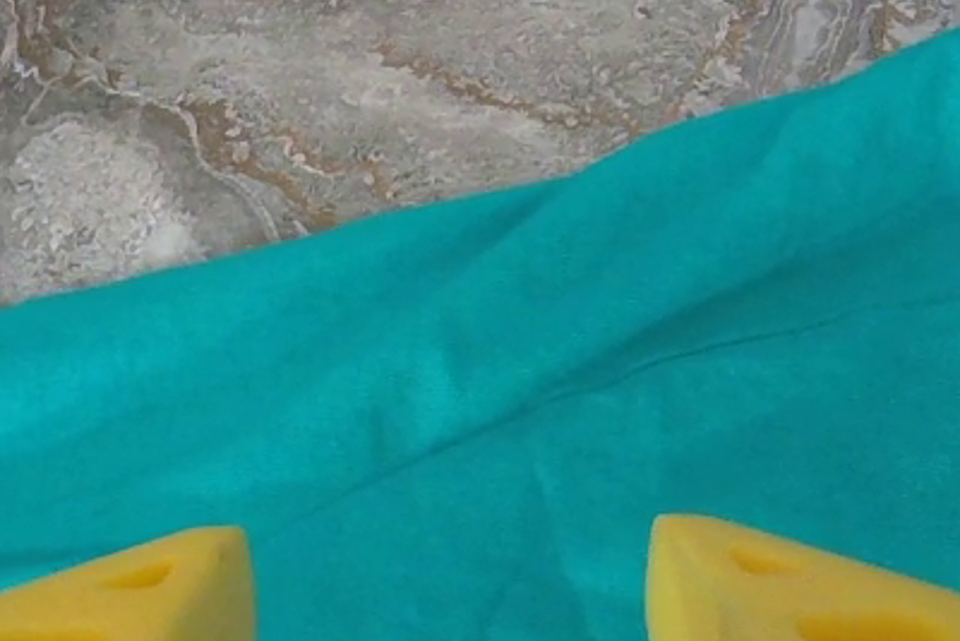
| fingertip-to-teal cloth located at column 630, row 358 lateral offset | Right by 33 millimeters |
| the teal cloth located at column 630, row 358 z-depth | 165 millimeters |
